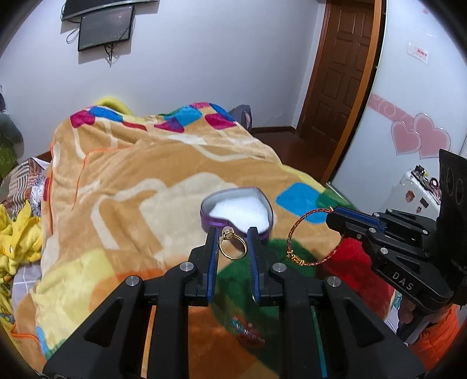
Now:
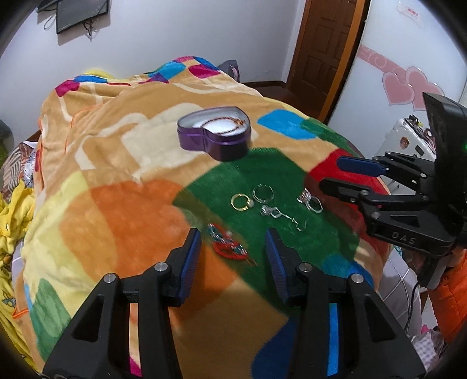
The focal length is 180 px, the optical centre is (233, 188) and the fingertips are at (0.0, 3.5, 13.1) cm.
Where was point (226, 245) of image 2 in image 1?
[248, 336]
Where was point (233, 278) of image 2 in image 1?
[252, 361]
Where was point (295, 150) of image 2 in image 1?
[311, 239]
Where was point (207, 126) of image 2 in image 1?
[230, 211]
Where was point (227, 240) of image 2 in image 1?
[249, 331]
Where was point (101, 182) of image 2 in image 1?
[127, 267]
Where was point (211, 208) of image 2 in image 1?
[234, 301]
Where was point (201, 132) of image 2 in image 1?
[225, 223]
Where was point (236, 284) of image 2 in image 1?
[255, 365]
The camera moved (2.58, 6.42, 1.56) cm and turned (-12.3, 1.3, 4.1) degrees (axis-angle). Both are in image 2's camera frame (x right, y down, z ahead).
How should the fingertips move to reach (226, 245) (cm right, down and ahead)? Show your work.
Match in image 1: (248, 336)
Lens distortion: too large to triangulate
Depth ≈ 14.4 cm
Right of the camera = (x − centre x) × depth ÷ focal length = (226 − 233) × 14.4 ÷ 180 = -0.6 cm
Down from the camera = (y − centre y) × depth ÷ focal length = (245 − 188) × 14.4 ÷ 180 = 4.6 cm
From the fingertips = (right, down, depth) − fingertips = (-0.6, 4.6, 14.4) − (0.0, 3.5, 13.1) = (-0.6, 1.1, 1.3) cm
Between the fingers? maybe
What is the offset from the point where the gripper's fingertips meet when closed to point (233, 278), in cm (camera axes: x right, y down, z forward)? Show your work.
Match in image 1: (252, 361)
Lens distortion: too large to triangulate
Depth ≈ 12.1 cm
Right of the camera ≈ -0.1 cm
Down from the camera ≈ 6.7 cm
From the fingertips = (right, down, depth) − fingertips = (-0.1, 6.7, 12.1) − (0.0, 3.5, 13.1) = (-0.1, 3.2, -1.0) cm
Between the fingers? no
